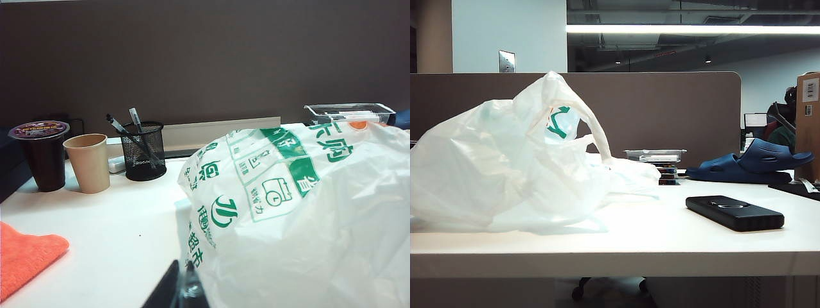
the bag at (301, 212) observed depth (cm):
20.0
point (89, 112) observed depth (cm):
73.4
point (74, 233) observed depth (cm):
42.4
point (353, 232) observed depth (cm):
21.1
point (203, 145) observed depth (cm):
75.1
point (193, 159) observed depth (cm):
38.4
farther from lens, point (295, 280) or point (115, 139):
point (115, 139)
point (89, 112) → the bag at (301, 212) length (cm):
66.5
